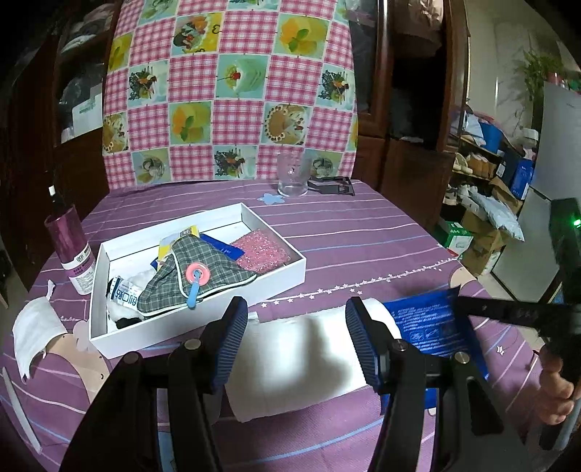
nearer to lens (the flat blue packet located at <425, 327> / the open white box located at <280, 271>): the flat blue packet
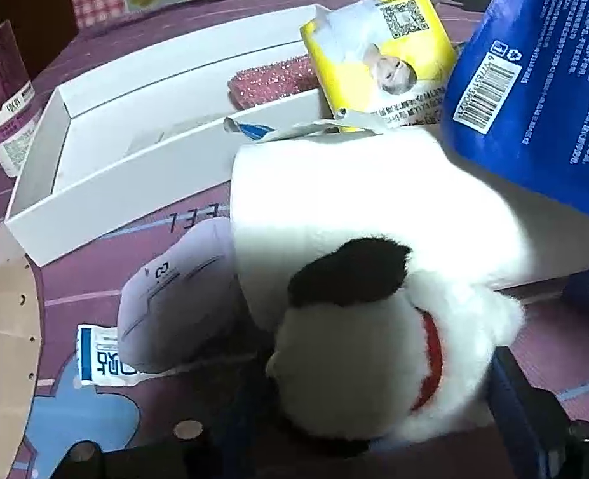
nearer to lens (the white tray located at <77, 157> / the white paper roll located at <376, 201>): the white paper roll
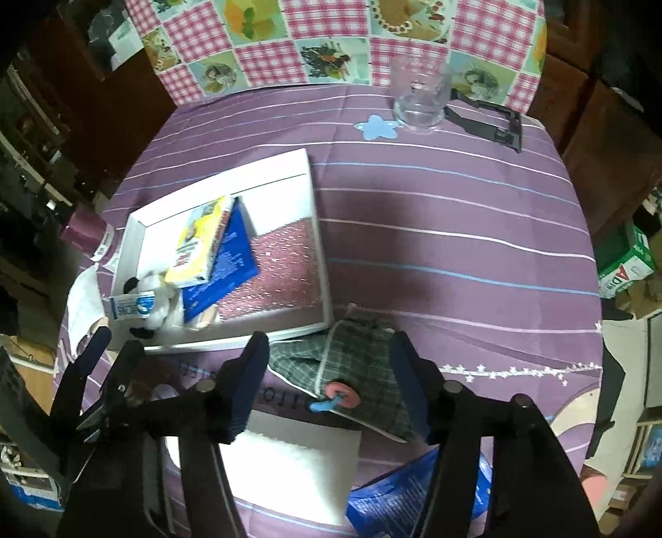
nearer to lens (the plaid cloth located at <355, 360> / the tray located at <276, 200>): the plaid cloth
